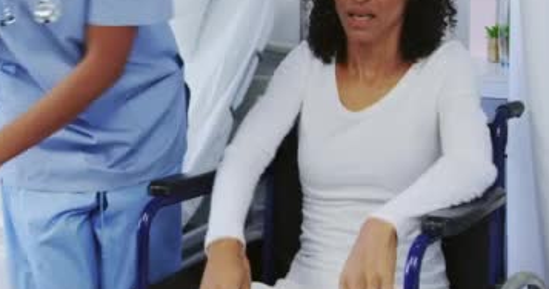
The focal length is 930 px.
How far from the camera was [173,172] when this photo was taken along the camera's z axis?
1445 millimetres

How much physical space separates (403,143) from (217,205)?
0.29 metres

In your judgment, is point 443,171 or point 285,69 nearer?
point 443,171

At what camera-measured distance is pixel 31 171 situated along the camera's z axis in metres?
1.34

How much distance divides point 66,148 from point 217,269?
0.29 m

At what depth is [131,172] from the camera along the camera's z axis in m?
1.35

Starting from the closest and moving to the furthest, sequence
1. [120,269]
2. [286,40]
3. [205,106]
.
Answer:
[120,269]
[205,106]
[286,40]

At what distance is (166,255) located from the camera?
1.47 metres

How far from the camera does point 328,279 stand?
1399mm

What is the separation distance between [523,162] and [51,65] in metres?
0.77

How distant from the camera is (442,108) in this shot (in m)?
1.36

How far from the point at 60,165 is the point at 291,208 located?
412 mm

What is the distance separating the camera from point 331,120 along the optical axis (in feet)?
4.72

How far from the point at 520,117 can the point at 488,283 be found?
0.93ft

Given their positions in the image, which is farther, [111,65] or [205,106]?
[205,106]

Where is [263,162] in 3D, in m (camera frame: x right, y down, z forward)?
(-0.02, 0.03, 1.43)

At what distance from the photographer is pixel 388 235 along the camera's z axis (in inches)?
46.3

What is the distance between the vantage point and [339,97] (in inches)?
57.2

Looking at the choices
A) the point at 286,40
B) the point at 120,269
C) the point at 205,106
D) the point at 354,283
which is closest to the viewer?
the point at 354,283

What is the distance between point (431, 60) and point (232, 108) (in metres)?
0.89

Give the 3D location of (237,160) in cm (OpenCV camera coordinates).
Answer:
(-6, 2, 140)

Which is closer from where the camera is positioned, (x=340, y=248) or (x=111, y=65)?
(x=111, y=65)

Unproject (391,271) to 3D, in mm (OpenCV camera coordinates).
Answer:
(142, 155, 1155)
